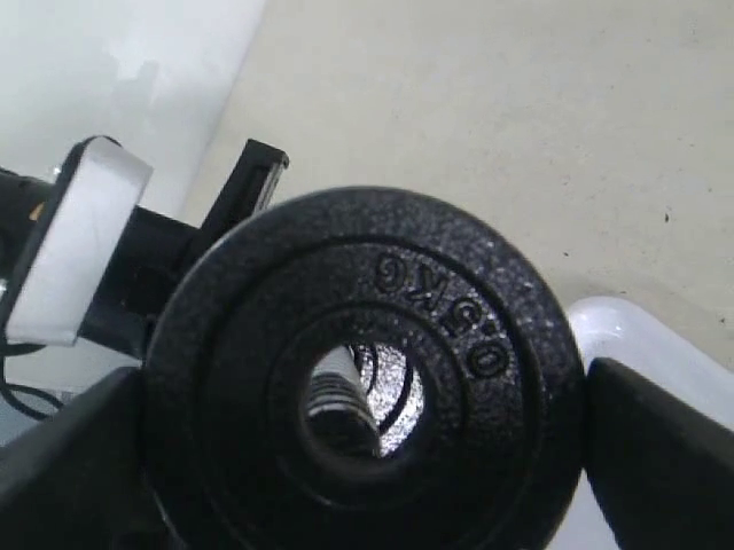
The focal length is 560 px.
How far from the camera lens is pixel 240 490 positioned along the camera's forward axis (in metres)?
0.106

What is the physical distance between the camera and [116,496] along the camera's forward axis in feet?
0.335

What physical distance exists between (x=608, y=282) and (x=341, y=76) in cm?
40.1

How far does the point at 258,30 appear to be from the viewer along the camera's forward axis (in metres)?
0.867

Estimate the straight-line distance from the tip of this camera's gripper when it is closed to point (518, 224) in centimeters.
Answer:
25.0

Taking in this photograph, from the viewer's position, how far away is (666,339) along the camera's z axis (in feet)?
0.836

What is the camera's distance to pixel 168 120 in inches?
32.08

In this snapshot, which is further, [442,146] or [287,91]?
[287,91]

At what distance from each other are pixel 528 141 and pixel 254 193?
0.639 feet

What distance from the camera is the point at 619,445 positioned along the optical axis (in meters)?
0.100

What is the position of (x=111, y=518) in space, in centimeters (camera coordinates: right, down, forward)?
(-4.5, 4.8, 10.0)

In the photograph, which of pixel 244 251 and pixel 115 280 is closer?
pixel 244 251

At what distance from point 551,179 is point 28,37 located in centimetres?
67.8

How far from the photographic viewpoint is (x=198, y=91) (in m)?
0.824

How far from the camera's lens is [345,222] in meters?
0.109

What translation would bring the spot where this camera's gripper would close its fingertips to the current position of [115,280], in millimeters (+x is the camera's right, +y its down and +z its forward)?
(-106, -20, 117)

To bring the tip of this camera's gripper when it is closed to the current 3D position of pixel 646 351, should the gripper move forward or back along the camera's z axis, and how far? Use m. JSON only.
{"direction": "forward", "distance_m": 0.141}

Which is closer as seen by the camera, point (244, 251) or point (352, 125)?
point (244, 251)

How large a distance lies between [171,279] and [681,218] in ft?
0.776

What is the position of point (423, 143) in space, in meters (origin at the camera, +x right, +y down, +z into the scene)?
(0.046, -0.083, 0.450)

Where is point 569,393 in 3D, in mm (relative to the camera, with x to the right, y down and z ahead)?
(39, 28, 109)

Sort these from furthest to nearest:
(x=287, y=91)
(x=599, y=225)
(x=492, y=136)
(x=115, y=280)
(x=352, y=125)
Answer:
(x=287, y=91) > (x=352, y=125) > (x=492, y=136) > (x=599, y=225) > (x=115, y=280)

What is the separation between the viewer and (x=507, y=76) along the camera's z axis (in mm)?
400

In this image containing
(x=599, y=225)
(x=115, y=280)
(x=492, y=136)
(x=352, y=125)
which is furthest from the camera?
(x=352, y=125)

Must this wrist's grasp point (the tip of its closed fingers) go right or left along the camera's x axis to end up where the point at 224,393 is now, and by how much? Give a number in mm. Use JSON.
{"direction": "left", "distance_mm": 28}

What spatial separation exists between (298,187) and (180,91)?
1.077 feet

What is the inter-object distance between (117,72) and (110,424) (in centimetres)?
77.1
